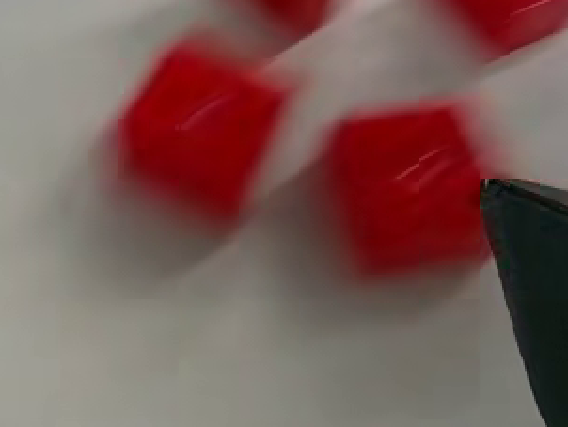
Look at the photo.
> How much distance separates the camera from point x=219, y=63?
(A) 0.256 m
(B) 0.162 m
B
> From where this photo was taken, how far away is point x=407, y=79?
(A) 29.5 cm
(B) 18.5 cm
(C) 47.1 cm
B
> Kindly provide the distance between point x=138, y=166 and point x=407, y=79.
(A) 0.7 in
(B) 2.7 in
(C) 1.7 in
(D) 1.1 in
B
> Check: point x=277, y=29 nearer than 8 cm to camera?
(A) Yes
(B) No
B
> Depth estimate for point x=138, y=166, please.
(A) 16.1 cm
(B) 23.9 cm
A
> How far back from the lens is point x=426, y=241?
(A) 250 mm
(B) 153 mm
B
